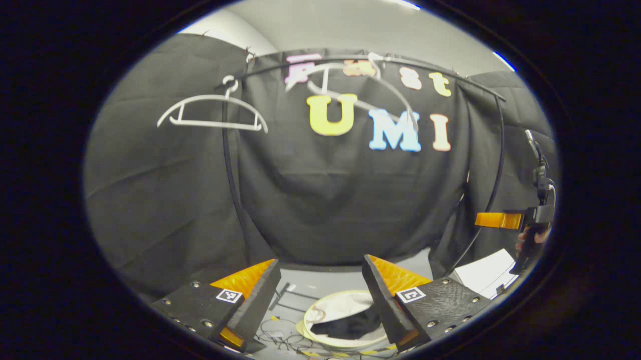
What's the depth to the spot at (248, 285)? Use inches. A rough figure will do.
The depth is 3 in.
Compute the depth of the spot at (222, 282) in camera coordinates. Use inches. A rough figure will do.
The camera is 3 in from the spot at (222, 282).
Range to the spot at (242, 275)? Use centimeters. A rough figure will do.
9 cm from the camera.
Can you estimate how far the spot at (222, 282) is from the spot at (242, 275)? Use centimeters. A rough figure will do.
It comes to 2 cm.
